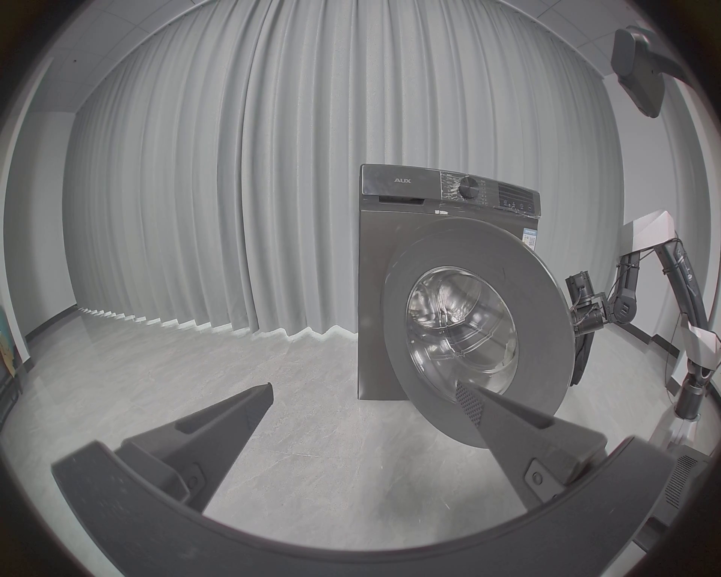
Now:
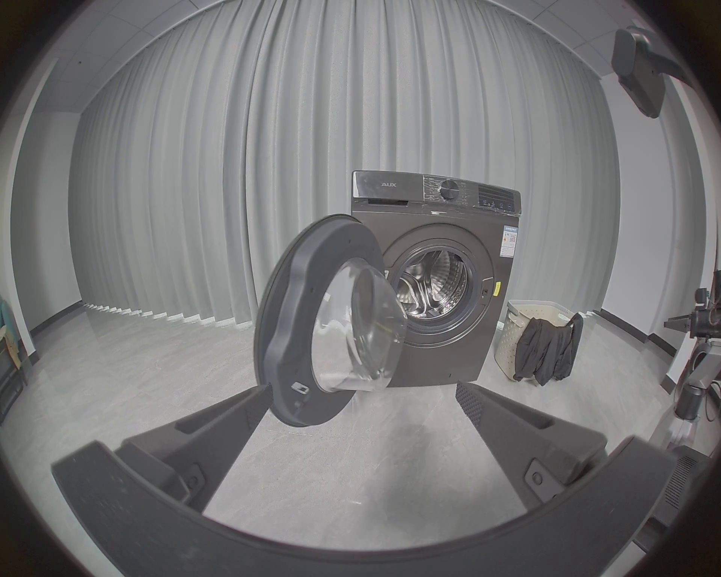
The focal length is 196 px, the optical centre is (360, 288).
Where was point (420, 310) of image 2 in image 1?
[429, 317]
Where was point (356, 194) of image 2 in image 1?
[365, 191]
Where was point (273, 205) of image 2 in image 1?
[271, 205]
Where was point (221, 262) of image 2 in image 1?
[216, 266]
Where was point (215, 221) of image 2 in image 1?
[209, 222]
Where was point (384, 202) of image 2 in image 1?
[397, 200]
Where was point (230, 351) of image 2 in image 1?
[227, 361]
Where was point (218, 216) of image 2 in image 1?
[212, 216]
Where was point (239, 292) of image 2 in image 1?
[236, 297]
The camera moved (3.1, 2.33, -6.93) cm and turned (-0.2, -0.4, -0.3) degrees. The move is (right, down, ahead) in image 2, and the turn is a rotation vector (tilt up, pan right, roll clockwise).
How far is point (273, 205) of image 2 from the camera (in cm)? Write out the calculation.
In image 1: (271, 205)
Lens distortion: too large to triangulate
Depth ≈ 101.2 cm
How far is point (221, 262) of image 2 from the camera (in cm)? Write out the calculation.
In image 1: (216, 266)
Lens distortion: too large to triangulate
Depth ≈ 113.6 cm
